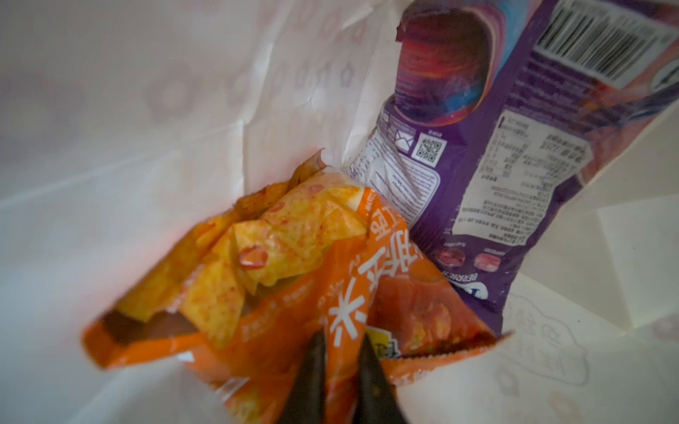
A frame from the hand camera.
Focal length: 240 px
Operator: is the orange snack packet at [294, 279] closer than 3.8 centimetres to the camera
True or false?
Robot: False.
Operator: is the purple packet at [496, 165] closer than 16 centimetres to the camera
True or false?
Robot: True.
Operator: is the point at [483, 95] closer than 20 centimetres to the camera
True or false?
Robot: True.
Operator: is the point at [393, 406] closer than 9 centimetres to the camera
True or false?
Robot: True.
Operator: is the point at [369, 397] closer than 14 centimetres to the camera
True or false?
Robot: True.
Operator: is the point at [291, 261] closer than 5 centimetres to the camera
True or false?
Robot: False.
